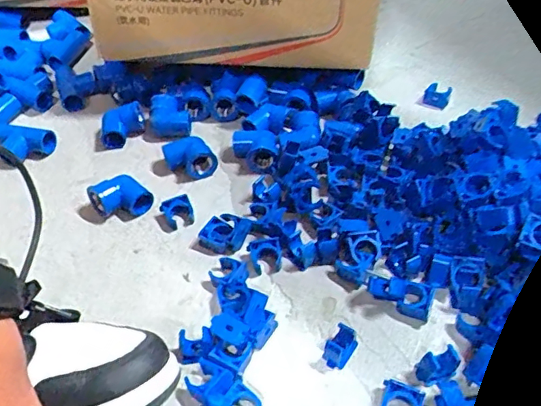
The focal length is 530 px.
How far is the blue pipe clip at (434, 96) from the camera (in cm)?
59.7
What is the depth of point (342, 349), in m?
0.387
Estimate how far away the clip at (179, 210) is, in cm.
49.9
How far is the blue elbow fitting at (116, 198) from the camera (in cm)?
50.5
